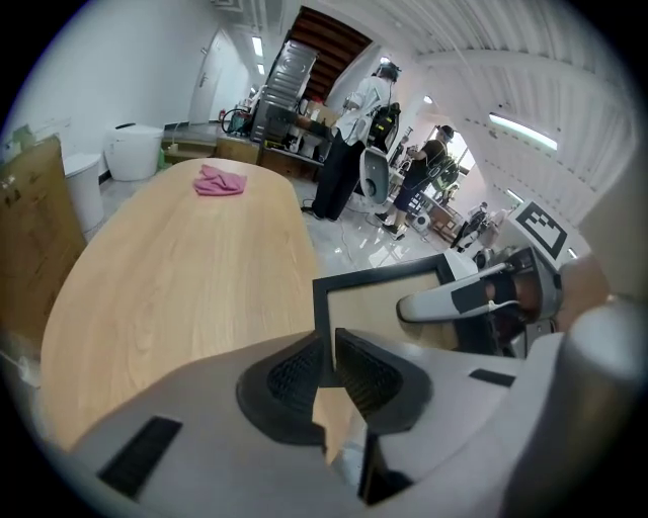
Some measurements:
The camera is separated from the surface at (393, 238) by 7ft.
From the lens, the surface at (363, 213) is about 7ft away.
As far as I can tell, the surface at (334, 188) is 4ft from the camera.
The distance from the camera to the surface at (458, 200) comes out to 16ft.
